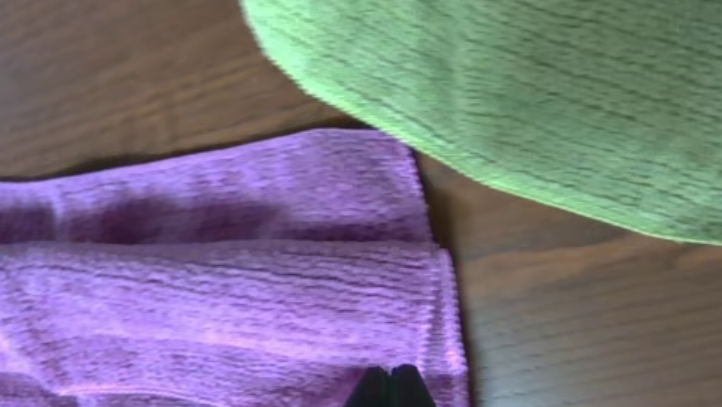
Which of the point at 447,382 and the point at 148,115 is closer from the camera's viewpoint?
the point at 447,382

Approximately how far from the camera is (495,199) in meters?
0.165

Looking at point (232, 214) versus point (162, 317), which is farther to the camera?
point (232, 214)

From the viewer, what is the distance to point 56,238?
0.211 meters

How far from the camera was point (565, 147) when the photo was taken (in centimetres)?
15.0

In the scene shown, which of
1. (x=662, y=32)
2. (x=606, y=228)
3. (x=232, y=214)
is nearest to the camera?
(x=662, y=32)

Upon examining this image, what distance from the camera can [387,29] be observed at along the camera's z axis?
6.30 inches

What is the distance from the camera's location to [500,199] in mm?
164

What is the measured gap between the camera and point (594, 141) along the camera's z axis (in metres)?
0.148

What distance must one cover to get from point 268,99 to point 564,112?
0.106 meters

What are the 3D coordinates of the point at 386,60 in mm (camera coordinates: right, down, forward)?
(9, -47, 163)

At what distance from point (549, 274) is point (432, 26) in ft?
0.297

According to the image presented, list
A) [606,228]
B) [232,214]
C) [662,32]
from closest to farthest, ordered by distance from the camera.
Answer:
[662,32], [606,228], [232,214]

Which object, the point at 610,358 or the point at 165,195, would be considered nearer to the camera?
the point at 610,358

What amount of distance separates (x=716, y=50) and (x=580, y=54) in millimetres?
33

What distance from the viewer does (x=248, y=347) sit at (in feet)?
0.553

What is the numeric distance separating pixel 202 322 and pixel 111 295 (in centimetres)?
3.4

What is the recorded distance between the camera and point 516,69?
0.147 m

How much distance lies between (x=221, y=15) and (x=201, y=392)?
14.2cm

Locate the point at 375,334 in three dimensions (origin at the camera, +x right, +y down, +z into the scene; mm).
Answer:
(5, 41, 152)

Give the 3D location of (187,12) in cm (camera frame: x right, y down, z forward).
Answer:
(-6.7, -7.4, 19.5)

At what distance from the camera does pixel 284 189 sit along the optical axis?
18.3 cm

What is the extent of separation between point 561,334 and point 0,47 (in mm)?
260
